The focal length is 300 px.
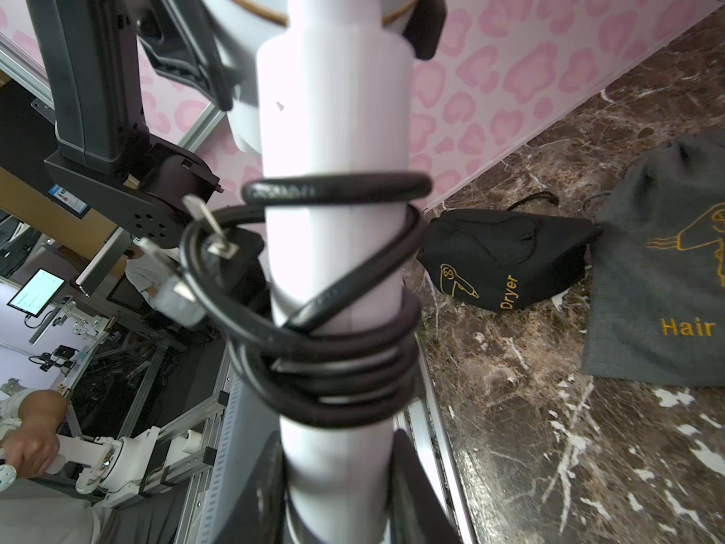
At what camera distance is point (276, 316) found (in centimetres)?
6.8

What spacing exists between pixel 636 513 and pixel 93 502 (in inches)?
42.78

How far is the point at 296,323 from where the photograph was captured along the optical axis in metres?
0.061

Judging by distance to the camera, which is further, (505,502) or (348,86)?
(505,502)

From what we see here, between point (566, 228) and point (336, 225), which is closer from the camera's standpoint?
point (336, 225)

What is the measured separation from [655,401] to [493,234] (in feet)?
0.662

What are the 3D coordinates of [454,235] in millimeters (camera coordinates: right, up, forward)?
(121, 46, 426)

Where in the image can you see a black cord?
(324, 366)

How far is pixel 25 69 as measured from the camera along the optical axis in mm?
430

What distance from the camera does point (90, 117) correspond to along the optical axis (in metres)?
0.225

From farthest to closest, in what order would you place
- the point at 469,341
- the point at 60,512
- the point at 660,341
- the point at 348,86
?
the point at 60,512 > the point at 469,341 > the point at 660,341 > the point at 348,86

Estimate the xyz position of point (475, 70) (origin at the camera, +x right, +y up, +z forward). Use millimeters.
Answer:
(196, 334, 565)

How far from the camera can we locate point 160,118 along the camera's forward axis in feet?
1.759

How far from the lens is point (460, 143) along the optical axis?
641 mm

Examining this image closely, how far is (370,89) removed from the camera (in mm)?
55

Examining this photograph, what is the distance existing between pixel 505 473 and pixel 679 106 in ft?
1.589

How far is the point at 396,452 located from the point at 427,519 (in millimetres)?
20

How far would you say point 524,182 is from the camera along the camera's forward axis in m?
0.525
